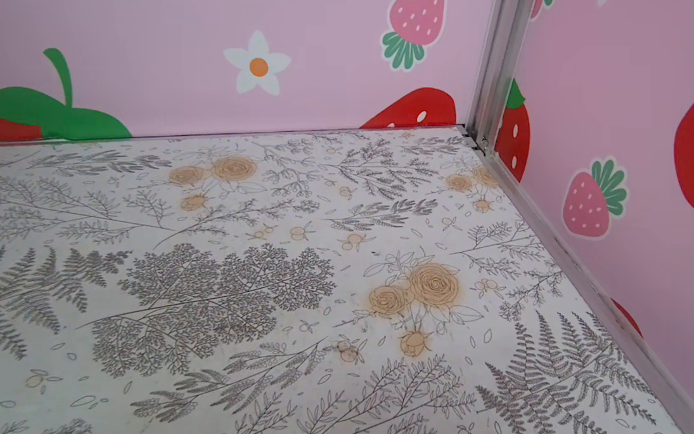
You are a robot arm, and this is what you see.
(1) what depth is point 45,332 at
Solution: 29.4cm
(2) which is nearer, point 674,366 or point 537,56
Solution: point 674,366
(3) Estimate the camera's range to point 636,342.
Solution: 29.9cm
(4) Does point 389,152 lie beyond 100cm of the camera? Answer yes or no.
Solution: no
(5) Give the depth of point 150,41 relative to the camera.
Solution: 44.7cm
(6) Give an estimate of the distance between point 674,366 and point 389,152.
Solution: 32.1cm
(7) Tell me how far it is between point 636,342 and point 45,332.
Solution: 40.7cm
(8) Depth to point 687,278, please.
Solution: 28.5cm
